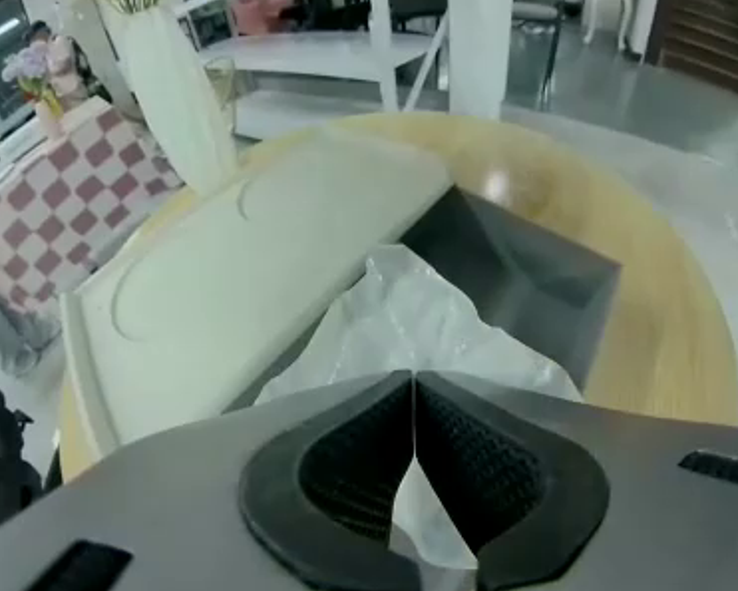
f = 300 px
Q1. What's the camera depth reading for the spot at (193, 279)? Say it as you would aloud.
A1. eighteen centimetres

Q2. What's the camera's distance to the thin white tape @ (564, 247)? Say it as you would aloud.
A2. no thin white tape in this image

